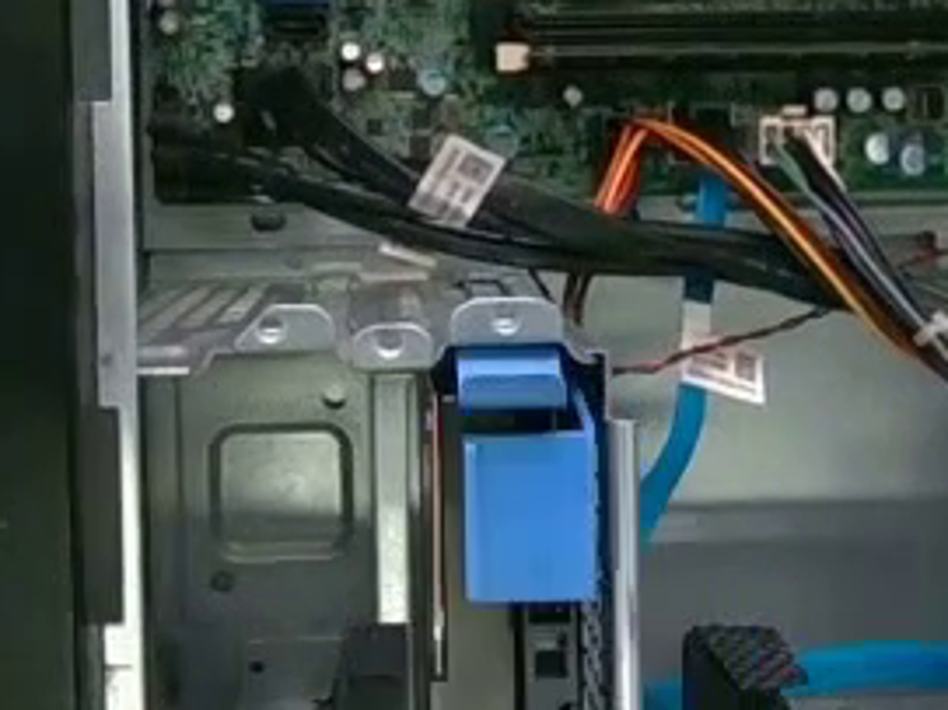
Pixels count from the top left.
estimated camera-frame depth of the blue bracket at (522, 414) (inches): 9
